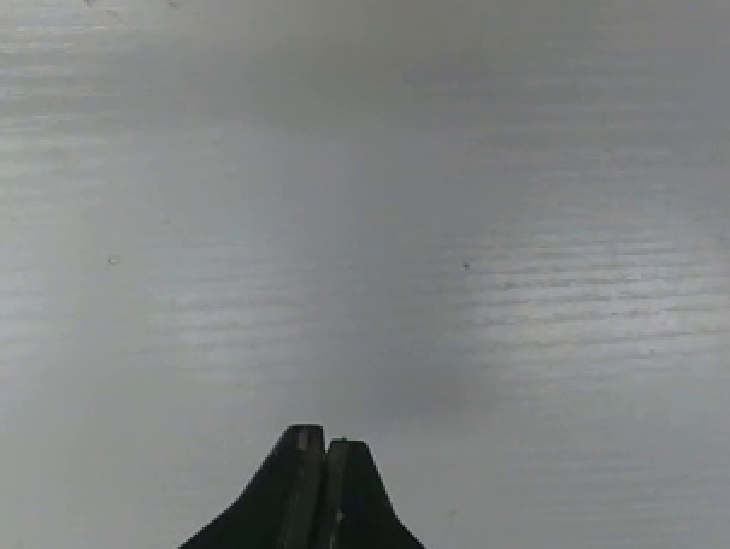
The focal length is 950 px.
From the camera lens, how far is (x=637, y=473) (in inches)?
9.85

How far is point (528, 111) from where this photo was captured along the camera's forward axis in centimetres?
20.5

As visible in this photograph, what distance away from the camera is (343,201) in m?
0.208

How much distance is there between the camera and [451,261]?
0.712 ft

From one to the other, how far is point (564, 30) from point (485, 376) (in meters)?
0.083

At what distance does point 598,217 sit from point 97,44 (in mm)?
114

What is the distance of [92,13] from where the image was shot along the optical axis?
185mm

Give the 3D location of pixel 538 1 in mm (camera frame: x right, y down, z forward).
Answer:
(35, -55, 196)

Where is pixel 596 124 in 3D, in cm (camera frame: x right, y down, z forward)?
(5.0, -3.2, 20.9)

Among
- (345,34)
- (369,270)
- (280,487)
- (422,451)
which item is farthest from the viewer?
(422,451)

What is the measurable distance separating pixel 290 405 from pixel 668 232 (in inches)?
3.86

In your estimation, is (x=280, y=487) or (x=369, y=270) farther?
(x=369, y=270)

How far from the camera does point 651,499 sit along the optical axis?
25.5 cm

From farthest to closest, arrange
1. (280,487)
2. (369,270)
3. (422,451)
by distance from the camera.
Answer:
(422,451)
(369,270)
(280,487)

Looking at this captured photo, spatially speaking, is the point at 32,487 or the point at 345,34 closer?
the point at 345,34

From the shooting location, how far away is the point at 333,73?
7.73 inches

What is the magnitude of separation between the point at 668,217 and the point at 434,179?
0.187ft

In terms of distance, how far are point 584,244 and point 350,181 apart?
0.188 ft

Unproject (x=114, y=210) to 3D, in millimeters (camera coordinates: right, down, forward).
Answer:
(-53, -13, 201)

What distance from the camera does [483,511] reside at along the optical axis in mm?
248

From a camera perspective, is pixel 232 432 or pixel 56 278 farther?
pixel 232 432

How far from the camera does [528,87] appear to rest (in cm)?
20.3

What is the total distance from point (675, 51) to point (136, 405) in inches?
5.65
